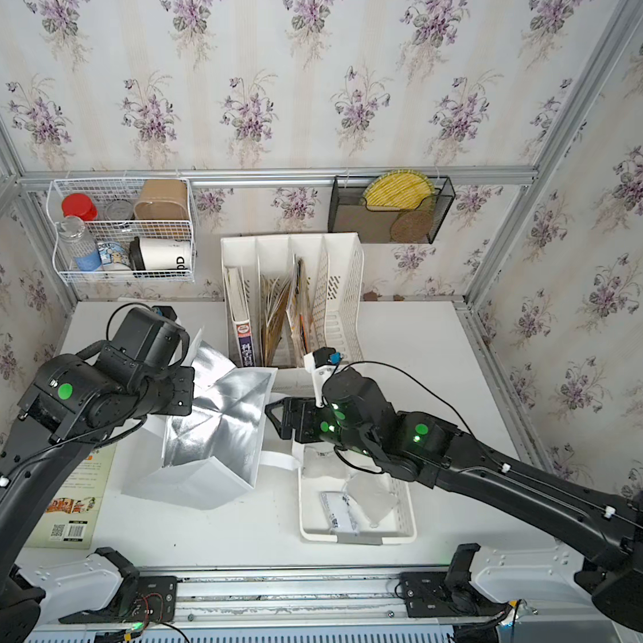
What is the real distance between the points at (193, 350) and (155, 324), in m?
0.25
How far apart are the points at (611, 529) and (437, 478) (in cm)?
16.2
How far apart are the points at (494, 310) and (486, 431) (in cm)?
39.2
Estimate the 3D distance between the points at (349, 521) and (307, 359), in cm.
34.8
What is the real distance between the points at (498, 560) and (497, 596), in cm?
5.7
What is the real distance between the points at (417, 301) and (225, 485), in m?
0.87
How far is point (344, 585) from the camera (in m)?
0.77
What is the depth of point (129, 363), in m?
0.44
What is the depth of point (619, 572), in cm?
40.6
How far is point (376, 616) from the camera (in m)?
0.74
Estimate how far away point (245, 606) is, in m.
0.74
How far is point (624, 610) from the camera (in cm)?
43.2
